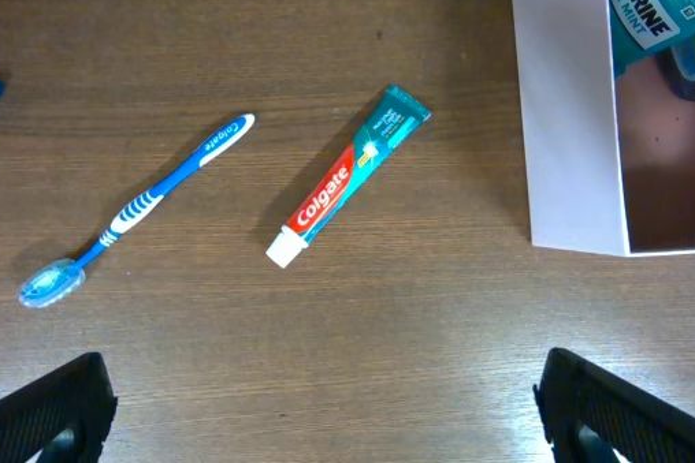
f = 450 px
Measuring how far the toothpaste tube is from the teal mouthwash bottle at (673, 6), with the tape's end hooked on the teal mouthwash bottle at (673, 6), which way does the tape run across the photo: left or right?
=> left
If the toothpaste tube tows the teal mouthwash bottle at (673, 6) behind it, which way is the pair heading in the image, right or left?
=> left
